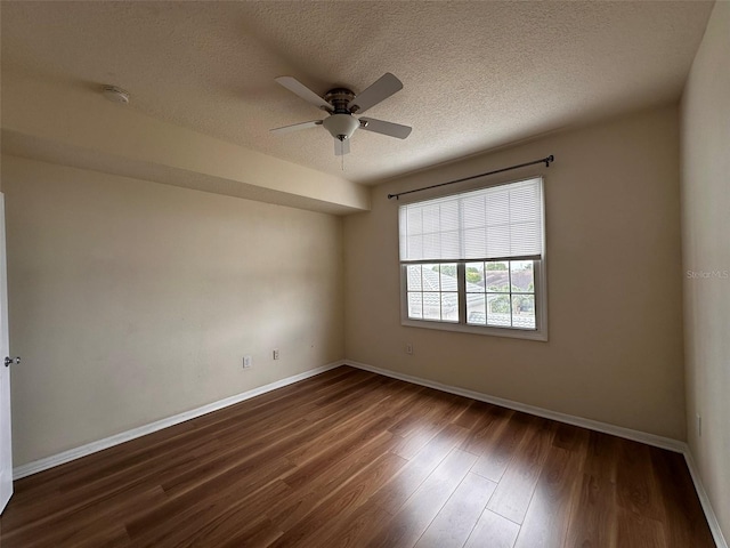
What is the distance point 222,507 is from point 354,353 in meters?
2.71

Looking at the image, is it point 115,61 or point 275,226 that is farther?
point 275,226

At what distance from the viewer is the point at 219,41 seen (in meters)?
1.50

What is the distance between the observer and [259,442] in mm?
2404

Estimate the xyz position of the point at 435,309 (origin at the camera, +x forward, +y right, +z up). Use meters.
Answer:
(3.49, 0.85, -0.44)

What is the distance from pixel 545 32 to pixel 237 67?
5.52ft

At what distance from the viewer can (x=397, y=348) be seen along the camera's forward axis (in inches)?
149

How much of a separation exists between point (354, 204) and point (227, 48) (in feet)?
7.71

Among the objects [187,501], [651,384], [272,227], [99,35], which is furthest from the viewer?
[272,227]

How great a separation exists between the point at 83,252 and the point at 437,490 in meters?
3.15

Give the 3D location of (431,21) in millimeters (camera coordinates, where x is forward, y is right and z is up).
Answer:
(1391, 322, 1220)

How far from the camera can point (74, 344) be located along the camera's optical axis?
2.26 metres

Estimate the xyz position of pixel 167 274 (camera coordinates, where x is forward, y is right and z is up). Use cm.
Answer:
(273, -188, -1)

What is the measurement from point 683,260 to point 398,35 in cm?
246

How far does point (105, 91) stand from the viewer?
1.85 meters

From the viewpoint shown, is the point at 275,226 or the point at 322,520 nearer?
the point at 322,520

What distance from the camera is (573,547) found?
4.64ft

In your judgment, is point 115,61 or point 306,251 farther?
point 306,251

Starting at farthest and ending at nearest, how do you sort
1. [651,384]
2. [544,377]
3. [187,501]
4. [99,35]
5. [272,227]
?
[272,227], [544,377], [651,384], [187,501], [99,35]

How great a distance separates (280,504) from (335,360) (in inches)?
101

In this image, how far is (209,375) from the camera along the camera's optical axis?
9.81 feet

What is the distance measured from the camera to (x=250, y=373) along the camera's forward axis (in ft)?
10.9

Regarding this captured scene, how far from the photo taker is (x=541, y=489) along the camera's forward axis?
5.90ft
